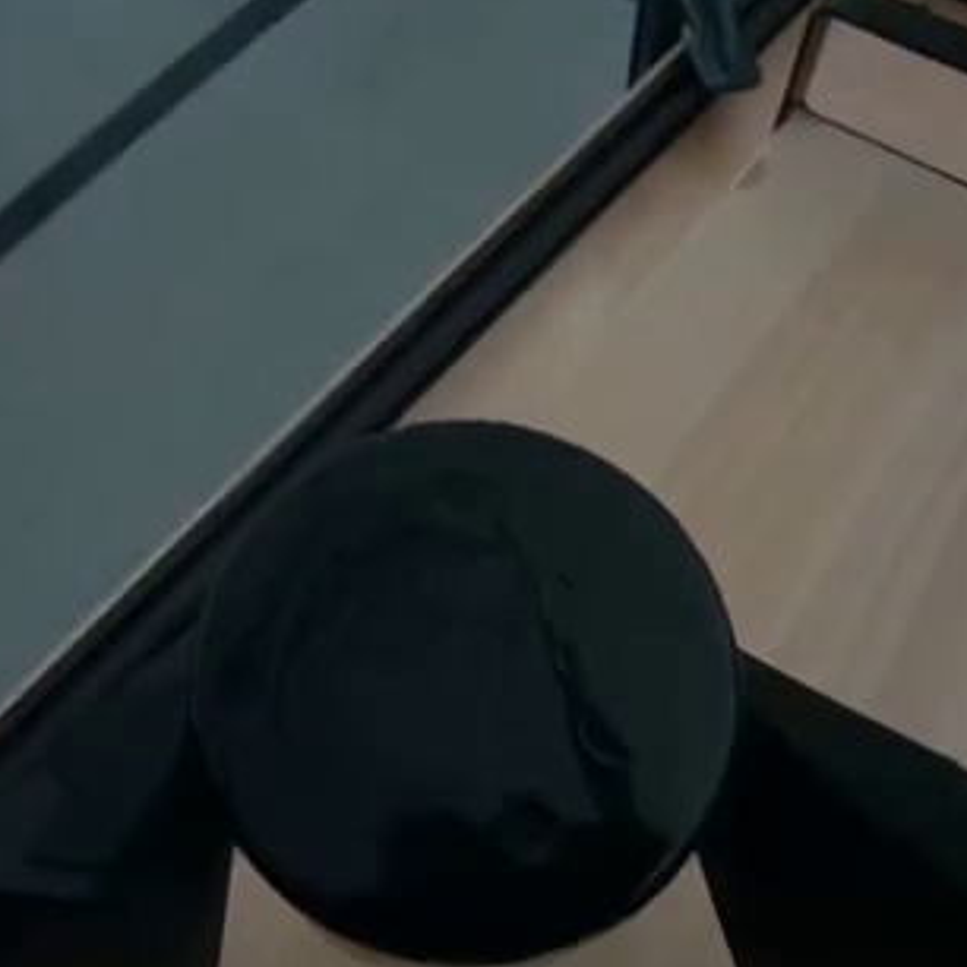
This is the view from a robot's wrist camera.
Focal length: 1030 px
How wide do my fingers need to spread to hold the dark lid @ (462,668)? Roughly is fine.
4 centimetres.
